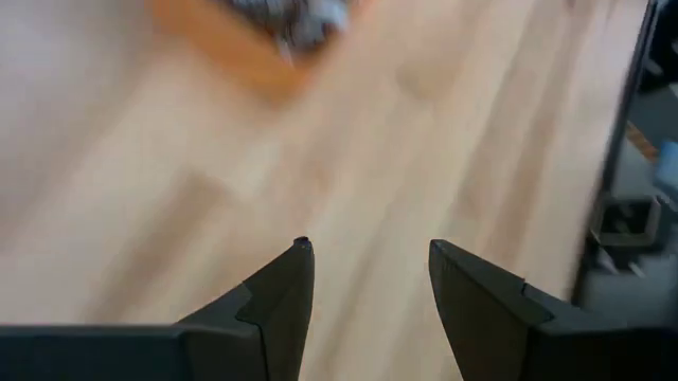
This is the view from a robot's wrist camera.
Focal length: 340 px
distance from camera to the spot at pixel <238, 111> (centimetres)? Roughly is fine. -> 23 centimeters.
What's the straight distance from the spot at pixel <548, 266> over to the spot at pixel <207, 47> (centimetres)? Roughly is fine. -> 32 centimeters.
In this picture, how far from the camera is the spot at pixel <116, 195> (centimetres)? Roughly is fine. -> 20 centimeters.
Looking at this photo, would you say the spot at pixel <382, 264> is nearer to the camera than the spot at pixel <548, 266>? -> Yes.
